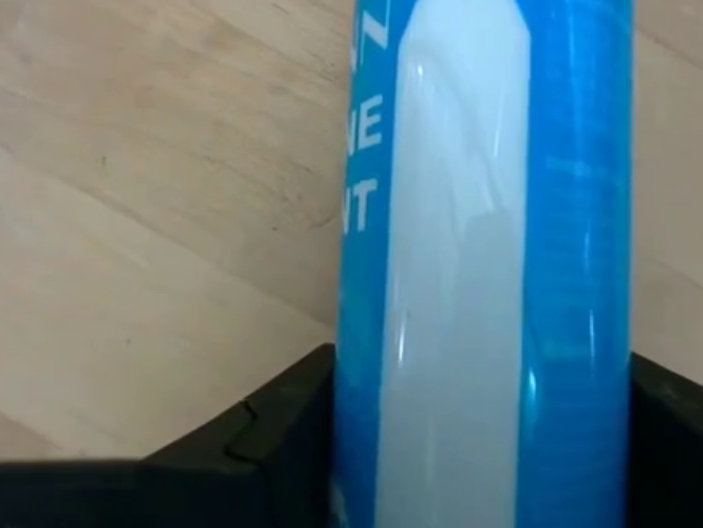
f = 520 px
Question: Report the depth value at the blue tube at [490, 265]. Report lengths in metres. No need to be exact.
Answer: 0.07 metres

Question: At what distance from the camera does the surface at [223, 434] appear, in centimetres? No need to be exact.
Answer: 7 centimetres

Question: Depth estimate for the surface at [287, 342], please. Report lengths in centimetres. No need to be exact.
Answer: 11 centimetres

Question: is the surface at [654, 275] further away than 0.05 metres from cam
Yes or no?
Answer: Yes

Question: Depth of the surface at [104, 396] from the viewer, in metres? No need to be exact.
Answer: 0.11 metres

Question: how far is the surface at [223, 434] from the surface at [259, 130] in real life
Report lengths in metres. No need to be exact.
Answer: 0.07 metres

